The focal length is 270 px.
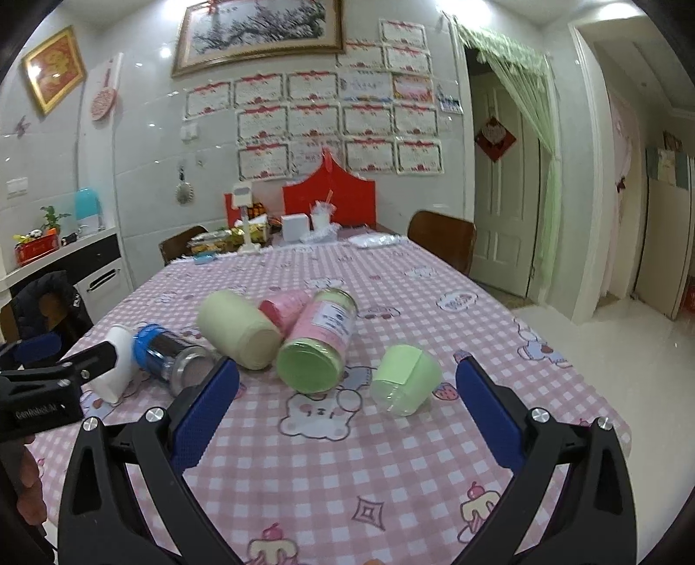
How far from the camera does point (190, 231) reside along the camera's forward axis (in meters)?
0.994

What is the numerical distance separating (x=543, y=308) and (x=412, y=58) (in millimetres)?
2072

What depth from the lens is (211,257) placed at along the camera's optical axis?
76.6 cm

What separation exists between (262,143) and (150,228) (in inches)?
30.80

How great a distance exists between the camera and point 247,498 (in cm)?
14.7

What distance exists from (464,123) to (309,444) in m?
1.656

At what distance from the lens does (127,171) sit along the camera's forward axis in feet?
3.431

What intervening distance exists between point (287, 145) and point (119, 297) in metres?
1.273

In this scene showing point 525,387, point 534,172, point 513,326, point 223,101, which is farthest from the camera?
point 534,172

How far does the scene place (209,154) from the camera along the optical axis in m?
1.127

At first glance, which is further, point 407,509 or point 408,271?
point 408,271

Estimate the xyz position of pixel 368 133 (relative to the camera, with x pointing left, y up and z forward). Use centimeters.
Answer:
(-11.4, 76.8, 121.4)

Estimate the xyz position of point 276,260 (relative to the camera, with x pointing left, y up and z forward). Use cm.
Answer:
(19.1, 6.6, 73.1)

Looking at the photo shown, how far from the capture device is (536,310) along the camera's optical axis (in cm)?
177.6

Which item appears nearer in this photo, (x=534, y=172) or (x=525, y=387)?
(x=525, y=387)

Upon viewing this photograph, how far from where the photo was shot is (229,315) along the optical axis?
0.950 feet

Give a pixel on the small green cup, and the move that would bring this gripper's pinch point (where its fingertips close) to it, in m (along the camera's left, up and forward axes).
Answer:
[406,378], offset (-0.049, -0.041, 0.079)

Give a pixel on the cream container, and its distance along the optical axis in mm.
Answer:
[237, 330], 274 mm

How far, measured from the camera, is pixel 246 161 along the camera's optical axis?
117.6 centimetres

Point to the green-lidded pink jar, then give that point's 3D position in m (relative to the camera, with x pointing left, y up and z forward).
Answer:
[319,346], at (0.024, -0.057, 0.243)
